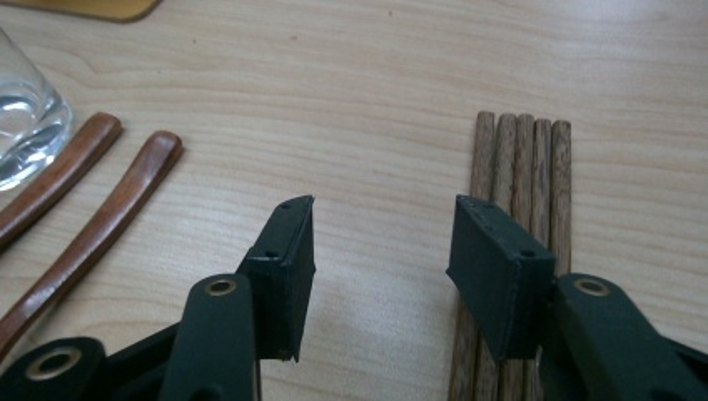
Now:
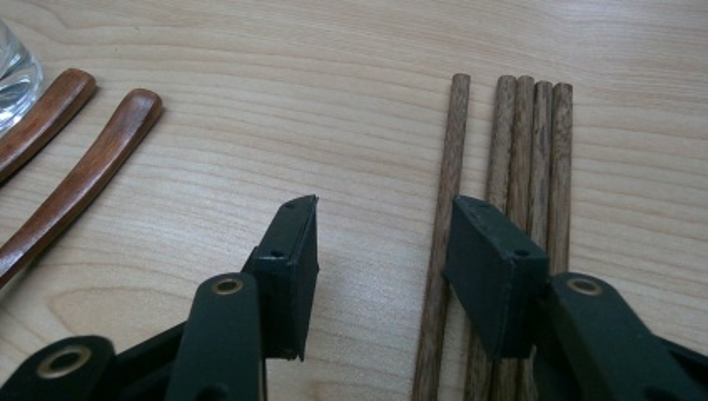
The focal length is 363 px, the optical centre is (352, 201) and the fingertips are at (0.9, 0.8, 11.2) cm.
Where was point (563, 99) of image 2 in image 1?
[562, 136]
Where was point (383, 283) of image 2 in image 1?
[392, 317]
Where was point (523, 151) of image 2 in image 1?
[524, 187]
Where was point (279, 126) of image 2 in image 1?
[291, 164]
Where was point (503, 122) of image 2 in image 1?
[505, 160]
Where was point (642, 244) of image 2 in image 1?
[643, 278]
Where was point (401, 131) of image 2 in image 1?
[407, 168]
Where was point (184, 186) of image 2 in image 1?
[202, 223]
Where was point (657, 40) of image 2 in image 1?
[651, 76]
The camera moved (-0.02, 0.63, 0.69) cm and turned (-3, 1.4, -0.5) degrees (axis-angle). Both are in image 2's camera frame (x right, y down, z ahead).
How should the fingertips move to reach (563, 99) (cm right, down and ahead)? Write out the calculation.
In image 1: (562, 136)
Lens distortion: small
Without the rotation = (562, 136) rotated by (3, -1.4, 0.5) degrees = (553, 119)
Disparity in y = 119 − 99 = 20 px
Pixels from centre = 119 − 201 = -82 px
Depth = (focal length × move down − pixels from centre × move ahead) / disparity = (363 × 0.63 − (-82) × 0.69) / 20 = (228.69 − (-56.58)) / 20 = 285.27 / 20 = 14.3 cm
Right of the camera = (x − centre x) × depth / focal length = (563 − 352) × 14.3 / 363 = 8.3 cm
Down from the camera = (y − centre y) × depth / focal length = (99 − 201) × 14.3 / 363 = -4.0 cm
From the fingertips = (right, down, depth) − fingertips = (8.3, -4.0, 14.3) − (0.9, 0.8, 11.2) = (7.4, -4.8, 3.1) cm
Between the fingers? no
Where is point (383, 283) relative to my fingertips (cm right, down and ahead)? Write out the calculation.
In image 1: (392, 317)
Lens distortion: small, but the parallax is too slight for a reliable depth
Depth by eye ≈ 11.5 cm
Right of the camera = (x − centre x) × depth / focal length = (383 − 352) × 11.5 / 363 = 1.0 cm
Down from the camera = (y − centre y) × depth / focal length = (283 − 201) × 11.5 / 363 = 2.6 cm
From the fingertips = (right, down, depth) − fingertips = (1.0, 2.6, 11.5) − (0.9, 0.8, 11.2) = (0.1, 1.8, 0.3) cm
Between the fingers? maybe
